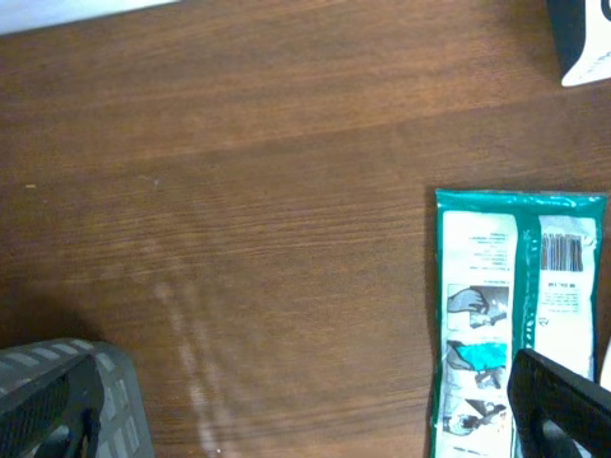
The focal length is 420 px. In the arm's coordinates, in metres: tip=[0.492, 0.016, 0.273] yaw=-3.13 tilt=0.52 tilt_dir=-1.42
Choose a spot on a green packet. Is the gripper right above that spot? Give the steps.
Green packet: at (517, 237)
Going straight down, the gripper lands at: (330, 287)
Error right in the picture: about 0.158 m
Error up in the picture: about 0.045 m
Picture right, in the arm's axes = (cos(yaw), sin(yaw)) = (cos(-3.13), sin(-3.13)) = (-1.000, -0.012)
Picture up, in the arm's axes = (-sin(yaw), cos(yaw)) = (0.012, -1.000)
Move = error right * picture right + error up * picture up = 0.158 * (-1.000, -0.012) + 0.045 * (0.012, -1.000) = (-0.157, -0.047) m
Goal = tip + move = (0.492, 0.016) + (-0.157, -0.047) = (0.335, -0.031) m
Distance to move = sqrt((-0.157)^2 + (-0.047)^2) = 0.164 m
Lined up (within 0.02 m)? 0.164 >= 0.02, so no
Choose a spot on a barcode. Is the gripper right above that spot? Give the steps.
Barcode: at (559, 243)
Going straight down, the gripper lands at: (330, 287)
Error right in the picture: about 0.192 m
Error up in the picture: about 0.040 m
Picture right, in the arm's axes = (cos(yaw), sin(yaw)) = (cos(-3.13), sin(-3.13)) = (-1.000, -0.012)
Picture up, in the arm's axes = (-sin(yaw), cos(yaw)) = (0.012, -1.000)
Move = error right * picture right + error up * picture up = 0.192 * (-1.000, -0.012) + 0.040 * (0.012, -1.000) = (-0.192, -0.042) m
Goal = tip + move = (0.492, 0.016) + (-0.192, -0.042) = (0.300, -0.026) m
Distance to move = sqrt((-0.192)^2 + (-0.042)^2) = 0.197 m
Lined up (within 0.02 m)? 0.197 >= 0.02, so no
